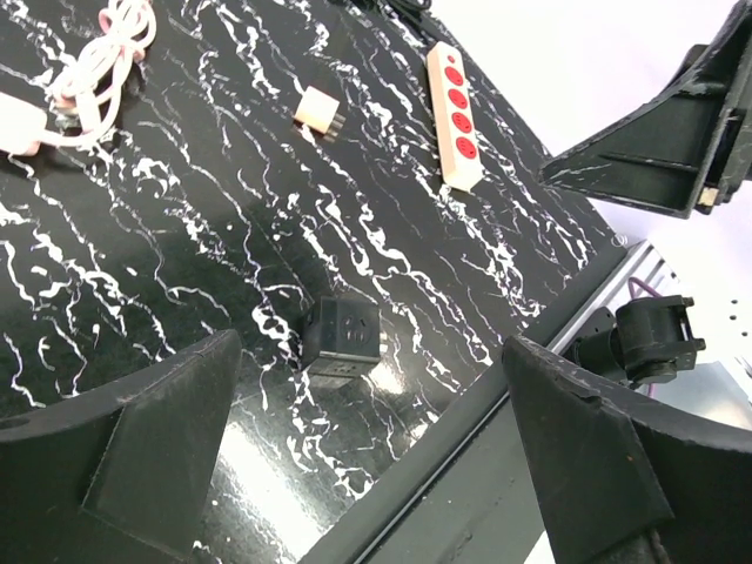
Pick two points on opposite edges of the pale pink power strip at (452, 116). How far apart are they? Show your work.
Actual size ~ 5.4 cm
Opposite edges: (435, 119), (471, 114)
Size in the image = sqrt((471 - 435)**2 + (119 - 114)**2) = 36 px
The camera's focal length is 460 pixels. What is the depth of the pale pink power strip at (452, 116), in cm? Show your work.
Depth = focal length * actual size / size in the image = 460 * 5.4 / 36 = 69.0 cm
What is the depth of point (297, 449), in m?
0.414
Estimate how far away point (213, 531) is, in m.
0.362
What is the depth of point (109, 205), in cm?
42.9
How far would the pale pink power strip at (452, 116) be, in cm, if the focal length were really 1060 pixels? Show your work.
Depth = focal length * actual size / size in the image = 1060 * 5.4 / 36 = 159.0 cm
